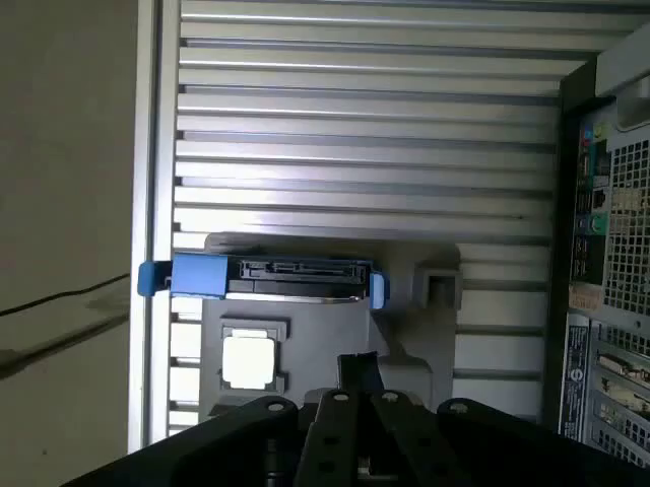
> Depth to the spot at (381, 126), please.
34.0 cm
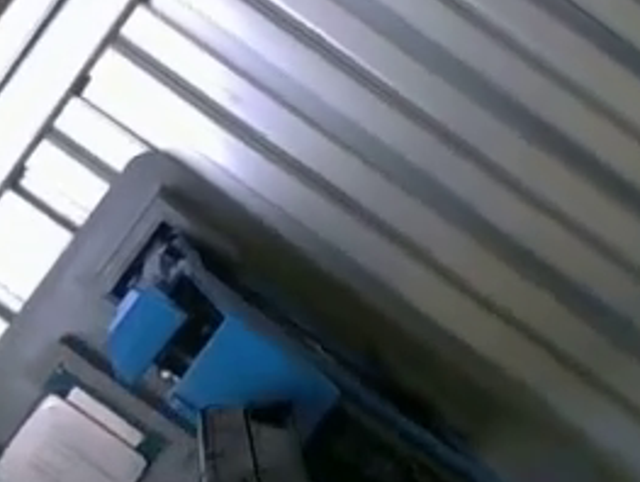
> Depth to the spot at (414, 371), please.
35.2 cm
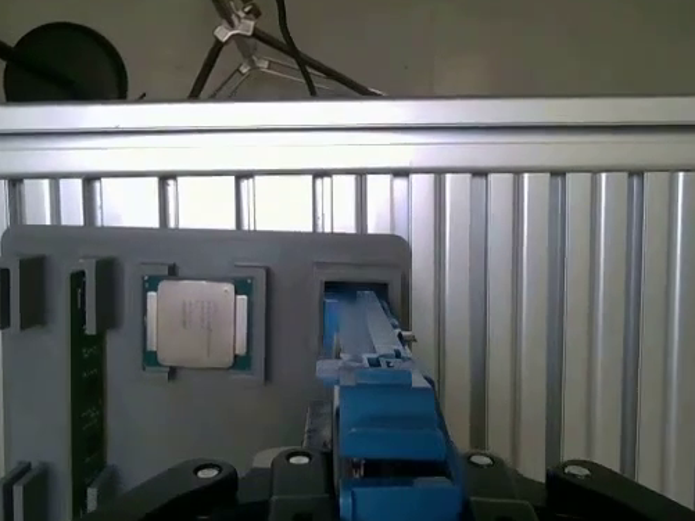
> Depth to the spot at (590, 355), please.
29.1 cm
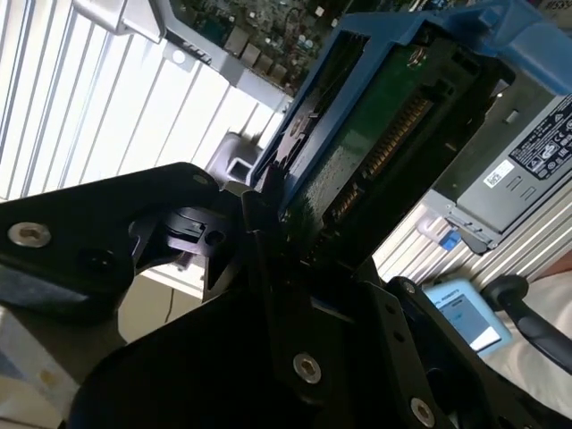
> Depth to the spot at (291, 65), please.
40.1 cm
